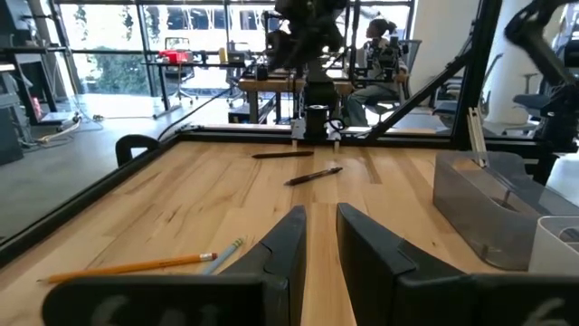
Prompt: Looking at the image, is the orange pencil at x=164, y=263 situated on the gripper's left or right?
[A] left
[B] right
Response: [A]

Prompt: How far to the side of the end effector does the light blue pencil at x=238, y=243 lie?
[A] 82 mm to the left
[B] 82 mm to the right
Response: [A]

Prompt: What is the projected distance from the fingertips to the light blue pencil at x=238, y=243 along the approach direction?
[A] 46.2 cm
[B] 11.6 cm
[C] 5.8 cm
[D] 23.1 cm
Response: [D]

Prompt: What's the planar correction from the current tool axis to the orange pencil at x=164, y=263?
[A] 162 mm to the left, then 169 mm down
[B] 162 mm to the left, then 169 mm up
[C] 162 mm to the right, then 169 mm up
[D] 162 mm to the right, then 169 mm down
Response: [A]

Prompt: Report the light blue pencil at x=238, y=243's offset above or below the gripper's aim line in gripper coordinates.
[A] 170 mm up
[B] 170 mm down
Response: [B]

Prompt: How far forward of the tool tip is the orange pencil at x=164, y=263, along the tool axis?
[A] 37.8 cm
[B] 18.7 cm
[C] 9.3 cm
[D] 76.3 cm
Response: [B]

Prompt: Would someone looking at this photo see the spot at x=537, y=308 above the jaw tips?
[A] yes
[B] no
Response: [B]

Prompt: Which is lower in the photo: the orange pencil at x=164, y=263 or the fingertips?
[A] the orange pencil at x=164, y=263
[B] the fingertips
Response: [A]

